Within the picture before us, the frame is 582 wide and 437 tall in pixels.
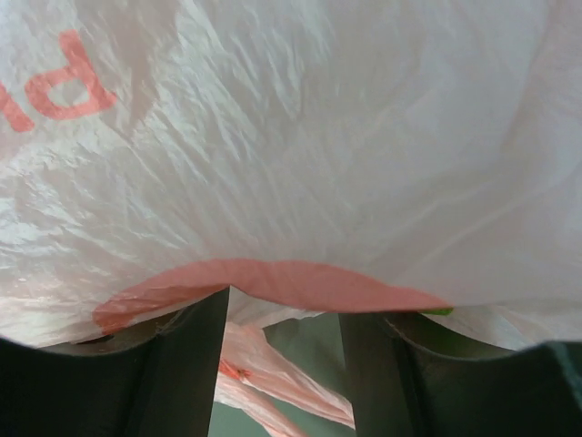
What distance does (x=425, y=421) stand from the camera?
63mm

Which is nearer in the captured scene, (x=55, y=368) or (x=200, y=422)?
(x=55, y=368)

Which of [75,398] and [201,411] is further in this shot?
[201,411]

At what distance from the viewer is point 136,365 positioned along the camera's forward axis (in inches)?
2.33

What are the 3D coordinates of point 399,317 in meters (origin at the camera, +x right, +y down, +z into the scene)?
(0.027, 0.024, 0.090)

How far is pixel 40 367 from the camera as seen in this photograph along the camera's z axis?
0.131 ft

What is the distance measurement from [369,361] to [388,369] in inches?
0.66

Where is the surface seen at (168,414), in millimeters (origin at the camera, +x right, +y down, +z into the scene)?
(-26, 41, 74)

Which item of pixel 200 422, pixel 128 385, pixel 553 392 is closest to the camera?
pixel 553 392

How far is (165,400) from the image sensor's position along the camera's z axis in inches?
2.82

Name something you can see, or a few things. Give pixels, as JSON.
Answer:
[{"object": "film", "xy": [318, 137]}]

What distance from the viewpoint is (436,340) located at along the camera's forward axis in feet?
0.245

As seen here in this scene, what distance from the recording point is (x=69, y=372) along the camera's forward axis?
43 millimetres

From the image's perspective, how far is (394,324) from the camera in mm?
84

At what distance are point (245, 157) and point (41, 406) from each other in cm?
17.1

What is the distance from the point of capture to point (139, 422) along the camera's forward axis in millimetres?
64

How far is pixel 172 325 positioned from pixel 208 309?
0.027m
